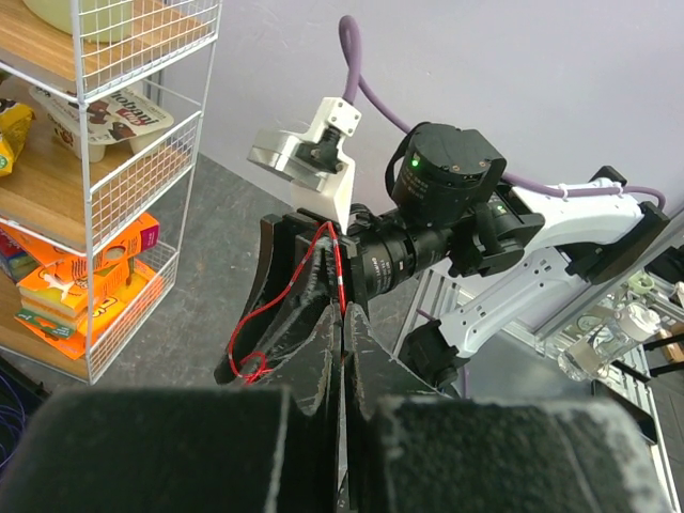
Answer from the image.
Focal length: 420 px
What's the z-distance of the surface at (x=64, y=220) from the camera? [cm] 38.4
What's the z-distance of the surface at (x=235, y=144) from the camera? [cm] 93.9
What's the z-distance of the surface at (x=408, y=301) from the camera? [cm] 85.5
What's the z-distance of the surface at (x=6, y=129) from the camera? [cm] 40.1
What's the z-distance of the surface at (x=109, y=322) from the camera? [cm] 54.7
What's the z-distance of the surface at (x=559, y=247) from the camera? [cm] 53.9
